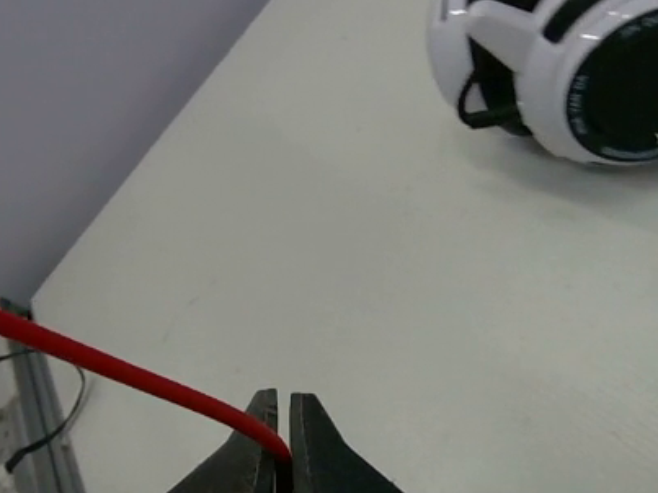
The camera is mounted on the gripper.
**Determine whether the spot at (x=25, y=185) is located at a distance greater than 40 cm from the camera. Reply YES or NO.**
YES

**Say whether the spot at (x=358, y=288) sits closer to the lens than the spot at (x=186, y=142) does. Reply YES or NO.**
YES

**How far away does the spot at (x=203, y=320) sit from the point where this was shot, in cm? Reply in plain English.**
The spot at (x=203, y=320) sits about 45.6 cm away.

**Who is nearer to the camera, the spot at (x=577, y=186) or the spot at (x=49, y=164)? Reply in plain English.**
The spot at (x=577, y=186) is closer to the camera.

